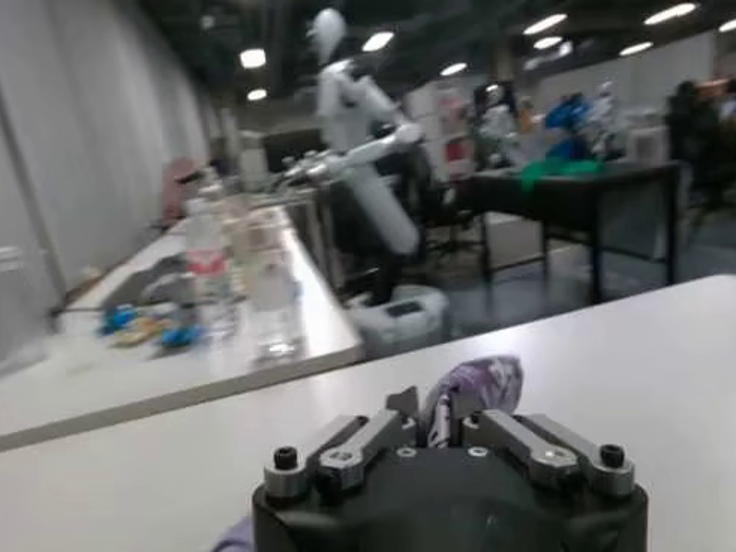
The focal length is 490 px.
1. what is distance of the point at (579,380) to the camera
About 0.51 m.
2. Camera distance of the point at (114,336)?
About 0.91 m.
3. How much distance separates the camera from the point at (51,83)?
About 3.22 m.
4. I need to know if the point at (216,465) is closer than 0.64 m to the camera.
Yes.
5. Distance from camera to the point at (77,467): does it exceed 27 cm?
Yes.
